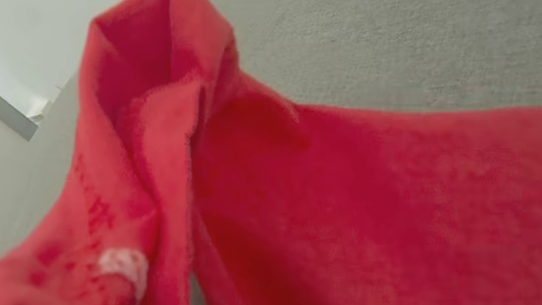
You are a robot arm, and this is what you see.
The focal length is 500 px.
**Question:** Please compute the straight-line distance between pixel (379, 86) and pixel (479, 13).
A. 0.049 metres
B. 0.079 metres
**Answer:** A

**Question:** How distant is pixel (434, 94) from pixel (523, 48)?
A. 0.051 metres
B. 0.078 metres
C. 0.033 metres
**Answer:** C

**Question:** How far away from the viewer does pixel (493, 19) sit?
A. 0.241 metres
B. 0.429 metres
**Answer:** A

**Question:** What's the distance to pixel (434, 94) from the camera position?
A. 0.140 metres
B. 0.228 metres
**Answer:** B

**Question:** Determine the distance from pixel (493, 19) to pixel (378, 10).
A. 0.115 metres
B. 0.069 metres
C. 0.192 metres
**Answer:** B

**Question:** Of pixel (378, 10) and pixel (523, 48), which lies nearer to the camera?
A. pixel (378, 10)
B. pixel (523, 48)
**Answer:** B

